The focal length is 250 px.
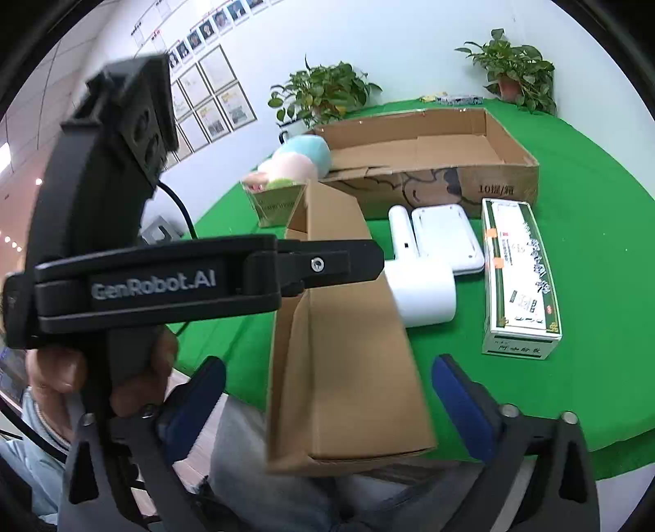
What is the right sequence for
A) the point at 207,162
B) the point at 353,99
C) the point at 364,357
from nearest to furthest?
1. the point at 364,357
2. the point at 353,99
3. the point at 207,162

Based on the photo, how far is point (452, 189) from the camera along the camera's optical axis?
0.269 meters

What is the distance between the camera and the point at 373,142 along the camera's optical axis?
617mm

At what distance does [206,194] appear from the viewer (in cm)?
233.0

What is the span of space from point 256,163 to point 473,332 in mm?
2049

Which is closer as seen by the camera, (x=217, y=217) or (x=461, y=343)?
(x=461, y=343)

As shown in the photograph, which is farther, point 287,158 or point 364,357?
point 287,158

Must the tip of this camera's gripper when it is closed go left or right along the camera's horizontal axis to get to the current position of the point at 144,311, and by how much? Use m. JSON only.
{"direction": "left", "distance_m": 0.052}

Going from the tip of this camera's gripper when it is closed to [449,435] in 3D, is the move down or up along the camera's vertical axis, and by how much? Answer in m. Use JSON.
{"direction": "down", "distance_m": 0.075}

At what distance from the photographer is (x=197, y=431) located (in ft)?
0.255

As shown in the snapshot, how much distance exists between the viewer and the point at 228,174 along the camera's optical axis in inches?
79.55

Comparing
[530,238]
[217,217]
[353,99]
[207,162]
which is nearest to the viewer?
[530,238]

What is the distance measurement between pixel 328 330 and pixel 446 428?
124 mm

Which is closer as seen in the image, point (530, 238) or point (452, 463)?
point (452, 463)

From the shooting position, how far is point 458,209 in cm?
27.8

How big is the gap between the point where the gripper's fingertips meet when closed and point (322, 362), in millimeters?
12

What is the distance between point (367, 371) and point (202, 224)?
0.675 meters

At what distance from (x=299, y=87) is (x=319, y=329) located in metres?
1.458

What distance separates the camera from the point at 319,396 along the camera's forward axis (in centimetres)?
10.4

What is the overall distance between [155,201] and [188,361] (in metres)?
3.489

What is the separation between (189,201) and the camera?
250.5 centimetres

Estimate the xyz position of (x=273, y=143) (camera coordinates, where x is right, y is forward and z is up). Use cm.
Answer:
(-38.6, 162.9, 105.5)

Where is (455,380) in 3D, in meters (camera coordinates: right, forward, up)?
(0.053, 0.089, -0.039)

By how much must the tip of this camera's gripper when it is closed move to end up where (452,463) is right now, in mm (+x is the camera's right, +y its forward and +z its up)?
(91, 2, -91)

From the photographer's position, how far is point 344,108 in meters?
1.012

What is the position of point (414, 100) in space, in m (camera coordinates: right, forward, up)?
(0.477, 1.025, 1.001)

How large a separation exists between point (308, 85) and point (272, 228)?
1.139 m
